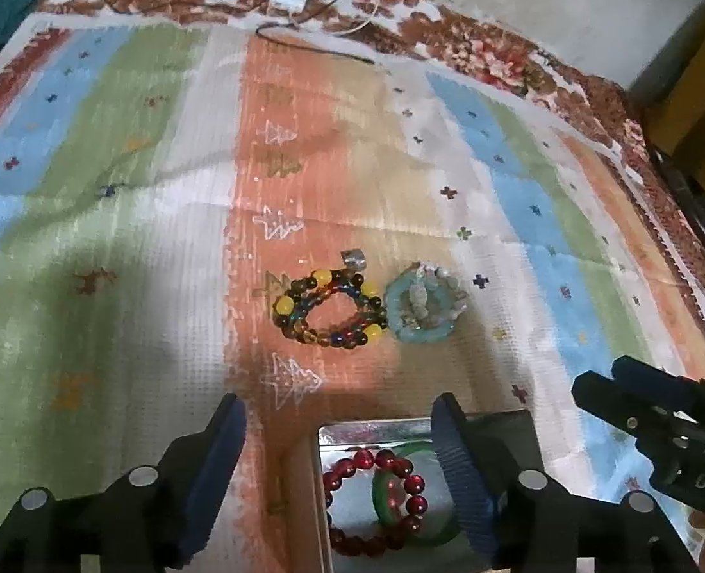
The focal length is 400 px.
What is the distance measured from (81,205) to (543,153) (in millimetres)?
701

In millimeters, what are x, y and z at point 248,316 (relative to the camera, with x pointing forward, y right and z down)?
(265, -72, 20)

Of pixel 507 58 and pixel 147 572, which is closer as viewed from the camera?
pixel 147 572

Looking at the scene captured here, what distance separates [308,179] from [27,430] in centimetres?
31.0

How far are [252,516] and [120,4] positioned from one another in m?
0.765

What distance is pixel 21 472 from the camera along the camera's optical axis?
0.147 metres

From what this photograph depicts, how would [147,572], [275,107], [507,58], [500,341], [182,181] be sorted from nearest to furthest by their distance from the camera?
[147,572] → [182,181] → [500,341] → [275,107] → [507,58]

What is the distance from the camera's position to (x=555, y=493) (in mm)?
66

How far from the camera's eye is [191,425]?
0.682 feet

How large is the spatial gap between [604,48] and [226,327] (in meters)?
1.374

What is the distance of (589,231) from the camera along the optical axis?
52.8 centimetres

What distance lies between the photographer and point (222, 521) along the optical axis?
0.599 feet

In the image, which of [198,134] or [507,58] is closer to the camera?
[198,134]

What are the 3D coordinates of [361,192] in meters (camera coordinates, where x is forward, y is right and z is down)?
(0.378, 0.009, -0.092)

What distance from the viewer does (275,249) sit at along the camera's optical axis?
307 millimetres

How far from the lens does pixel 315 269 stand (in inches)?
12.15

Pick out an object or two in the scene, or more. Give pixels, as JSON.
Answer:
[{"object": "red bead bracelet", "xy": [374, 502]}, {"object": "multicoloured bead bracelet", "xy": [329, 311]}, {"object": "pale turquoise bracelet", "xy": [424, 309]}]

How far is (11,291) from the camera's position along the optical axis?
201 mm
